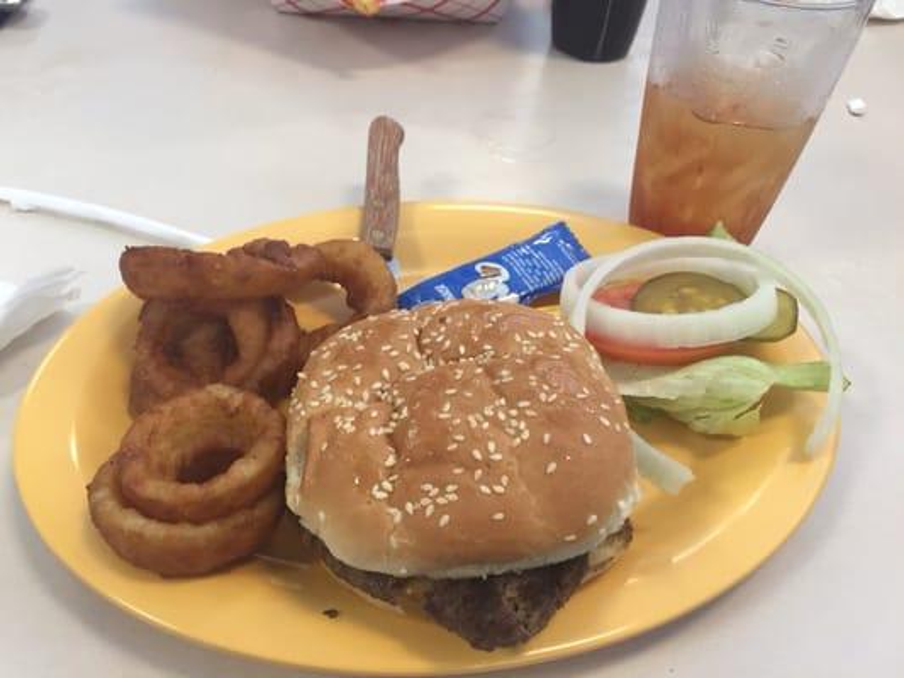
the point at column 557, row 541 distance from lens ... 0.44 m.
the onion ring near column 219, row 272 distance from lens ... 0.52 m.
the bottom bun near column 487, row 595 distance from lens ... 0.43 m.
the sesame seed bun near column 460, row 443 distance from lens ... 0.45 m.
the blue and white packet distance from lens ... 0.58 m.
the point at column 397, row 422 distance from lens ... 0.47 m.
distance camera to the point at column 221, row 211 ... 0.65 m.
